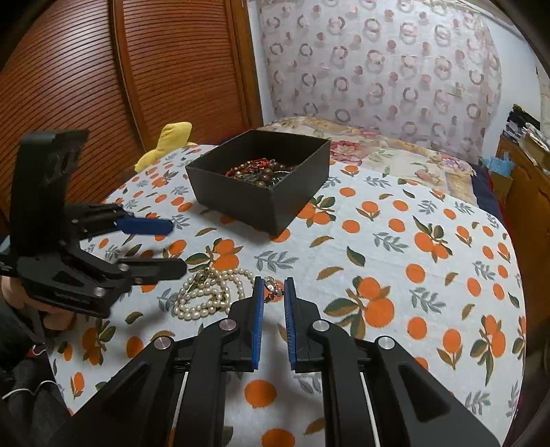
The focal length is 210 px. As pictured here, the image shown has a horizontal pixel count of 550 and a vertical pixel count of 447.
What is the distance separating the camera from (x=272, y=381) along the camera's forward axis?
115mm

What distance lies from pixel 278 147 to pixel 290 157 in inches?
0.90

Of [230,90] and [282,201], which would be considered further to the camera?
[230,90]

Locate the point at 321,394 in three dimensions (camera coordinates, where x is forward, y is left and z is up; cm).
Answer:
(10.4, -3.1, -10.5)

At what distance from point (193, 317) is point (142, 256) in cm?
11.1

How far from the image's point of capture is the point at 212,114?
1.004m

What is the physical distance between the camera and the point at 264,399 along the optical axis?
106mm

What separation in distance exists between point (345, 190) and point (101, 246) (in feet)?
1.143

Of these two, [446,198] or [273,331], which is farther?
[446,198]

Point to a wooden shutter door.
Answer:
[103,86]

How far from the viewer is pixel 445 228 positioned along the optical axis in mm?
187

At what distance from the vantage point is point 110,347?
0.426 ft

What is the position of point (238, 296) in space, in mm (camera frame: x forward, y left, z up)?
(165, 29, -52)

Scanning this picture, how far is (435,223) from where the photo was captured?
194mm

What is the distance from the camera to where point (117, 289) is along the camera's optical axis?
9.9 cm

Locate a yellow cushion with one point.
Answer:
[168, 140]

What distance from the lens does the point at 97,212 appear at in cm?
15.2

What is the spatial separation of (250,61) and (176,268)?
2235 millimetres

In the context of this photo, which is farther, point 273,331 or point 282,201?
point 282,201

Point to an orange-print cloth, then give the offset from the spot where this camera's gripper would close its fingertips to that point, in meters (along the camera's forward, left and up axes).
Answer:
[395, 247], offset (0.051, -0.116, 0.021)

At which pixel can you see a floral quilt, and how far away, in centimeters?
(378, 144), 101.1 centimeters
